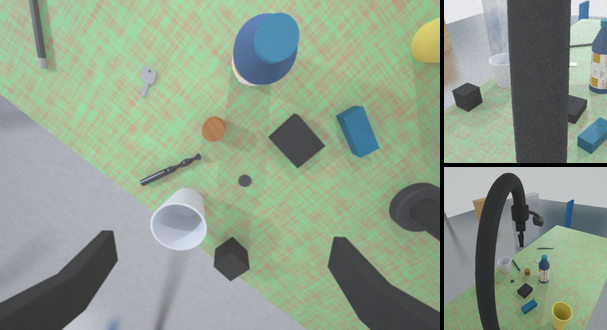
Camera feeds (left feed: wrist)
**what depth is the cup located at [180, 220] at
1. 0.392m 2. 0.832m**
1

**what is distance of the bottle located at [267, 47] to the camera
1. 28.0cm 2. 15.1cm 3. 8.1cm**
2

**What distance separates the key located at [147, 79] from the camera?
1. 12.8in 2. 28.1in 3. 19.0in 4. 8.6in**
1

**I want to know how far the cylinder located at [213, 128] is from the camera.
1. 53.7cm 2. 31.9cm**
2

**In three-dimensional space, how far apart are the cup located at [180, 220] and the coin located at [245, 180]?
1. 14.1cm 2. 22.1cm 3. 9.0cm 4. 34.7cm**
1

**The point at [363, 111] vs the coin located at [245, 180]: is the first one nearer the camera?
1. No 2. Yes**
2

